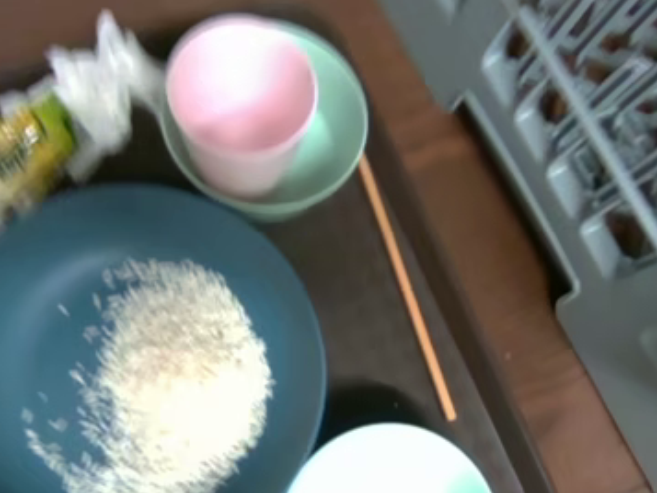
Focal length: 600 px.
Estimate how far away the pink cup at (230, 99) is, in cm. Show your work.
Physical size ≈ 7.4 cm
Edges: (168, 68), (302, 135)
Size in pixels = √((302 - 168)² + (135 - 68)²) = 150 px
Distance from the camera = focal length · physical size / size in pixels = 600 · 7.4 / 150 = 29.6 cm
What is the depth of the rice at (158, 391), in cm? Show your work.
Physical size ≈ 10.2 cm
Edges: (98, 362), (256, 439)
Size in pixels = √((256 - 98)² + (439 - 362)²) = 176 px
Distance from the camera = focal length · physical size / size in pixels = 600 · 10.2 / 176 = 34.8 cm
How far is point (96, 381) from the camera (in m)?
0.343
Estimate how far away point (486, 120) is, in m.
0.380
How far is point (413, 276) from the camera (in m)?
0.385
